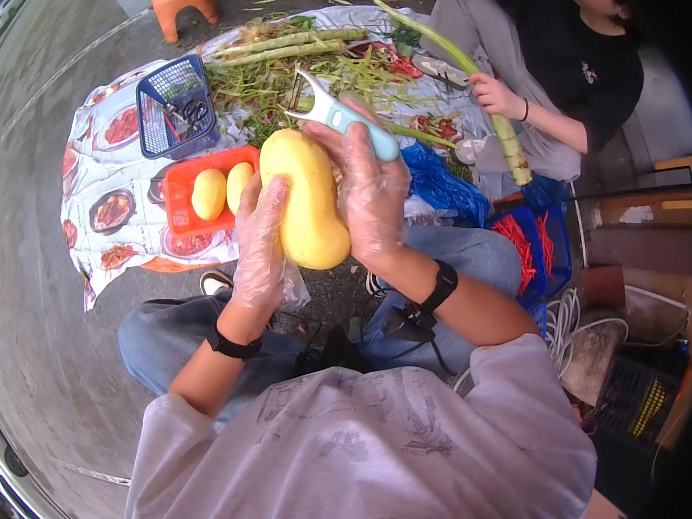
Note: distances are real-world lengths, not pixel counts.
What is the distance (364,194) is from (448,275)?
129 mm

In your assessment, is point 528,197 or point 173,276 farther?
point 528,197

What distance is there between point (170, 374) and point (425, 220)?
0.777m

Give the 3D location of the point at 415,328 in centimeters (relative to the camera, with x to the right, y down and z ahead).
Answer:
(8.1, 7.8, 29.1)

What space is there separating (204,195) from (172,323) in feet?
1.531

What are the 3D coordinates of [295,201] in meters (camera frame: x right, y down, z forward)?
(-0.046, -0.054, 0.242)

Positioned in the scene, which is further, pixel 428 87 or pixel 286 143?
pixel 428 87

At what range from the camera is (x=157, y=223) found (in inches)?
27.39

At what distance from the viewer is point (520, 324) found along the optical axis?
0.937 feet

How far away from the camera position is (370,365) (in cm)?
47.0

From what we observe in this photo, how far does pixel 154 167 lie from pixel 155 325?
674mm

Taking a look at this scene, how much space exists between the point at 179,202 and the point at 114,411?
95.4 centimetres

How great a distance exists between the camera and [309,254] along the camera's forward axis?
26.1cm

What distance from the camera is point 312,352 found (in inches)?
19.22

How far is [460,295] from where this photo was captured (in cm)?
29.4

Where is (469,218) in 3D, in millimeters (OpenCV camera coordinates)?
(434, -142, 853)

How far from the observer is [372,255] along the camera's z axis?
0.827ft

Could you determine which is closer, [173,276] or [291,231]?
[291,231]

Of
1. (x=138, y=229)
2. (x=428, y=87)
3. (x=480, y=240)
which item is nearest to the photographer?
(x=480, y=240)

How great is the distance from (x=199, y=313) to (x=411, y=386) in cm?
32.7

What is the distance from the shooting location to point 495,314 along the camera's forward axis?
0.934 feet

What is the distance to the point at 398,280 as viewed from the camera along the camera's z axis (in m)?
0.272

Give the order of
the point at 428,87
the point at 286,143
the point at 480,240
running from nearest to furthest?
the point at 286,143 → the point at 480,240 → the point at 428,87
